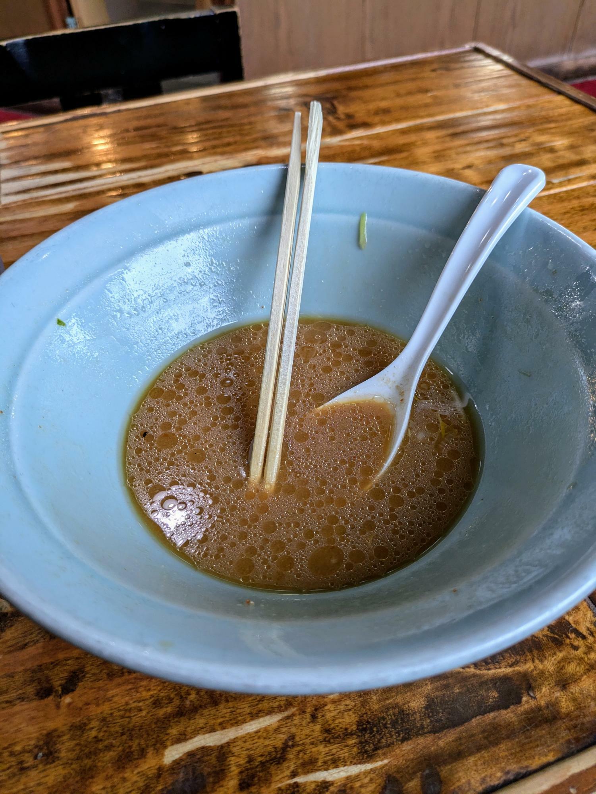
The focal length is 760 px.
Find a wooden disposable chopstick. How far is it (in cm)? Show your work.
Position in the image: (295, 298)
Endpoints: (269, 486), (317, 101)
Size in pixels = √((317 - 269)² + (486 - 101)²) = 388 px
Real size ≈ 14.8 cm
Distance = focal length × real size / size in pixels = 760 × 14.8 / 388 = 29.0 cm
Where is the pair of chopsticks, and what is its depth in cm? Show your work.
Position in the image: (280, 298)
Endpoints: (265, 486), (315, 101)
Size in pixels = √((315 - 265)² + (486 - 101)²) = 388 px
Real size ≈ 14.6 cm
Distance = focal length × real size / size in pixels = 760 × 14.6 / 388 = 28.6 cm
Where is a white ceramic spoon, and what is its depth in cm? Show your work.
Position in the image: (448, 297)
Endpoints: (379, 474), (524, 166)
Size in pixels = √((524 - 379)² + (474 - 166)²) = 340 px
Real size ≈ 12.7 cm
Distance = focal length × real size / size in pixels = 760 × 12.7 / 340 = 28.4 cm
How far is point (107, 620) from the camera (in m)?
0.183
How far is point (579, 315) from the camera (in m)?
0.244
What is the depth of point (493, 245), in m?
0.272
